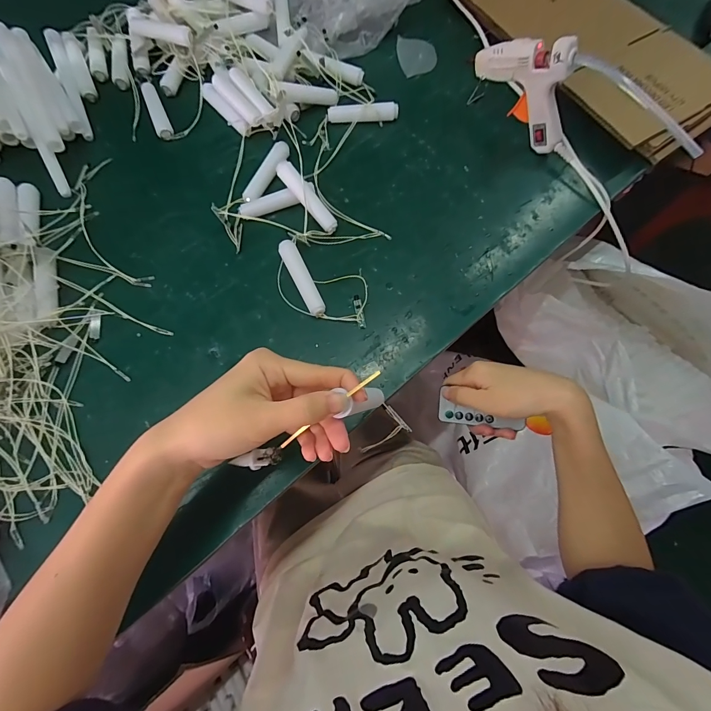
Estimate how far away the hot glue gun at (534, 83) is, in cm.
42.3
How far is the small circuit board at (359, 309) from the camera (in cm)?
37.7
